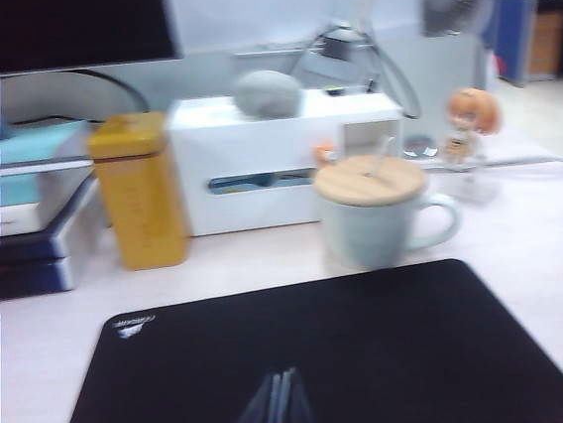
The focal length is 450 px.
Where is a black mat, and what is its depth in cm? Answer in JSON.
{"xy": [328, 350], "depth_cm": 33.0}
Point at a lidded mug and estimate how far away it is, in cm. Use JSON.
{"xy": [374, 211], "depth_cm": 37.9}
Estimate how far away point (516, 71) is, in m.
3.697
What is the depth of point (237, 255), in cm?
45.8
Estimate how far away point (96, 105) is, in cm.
59.6
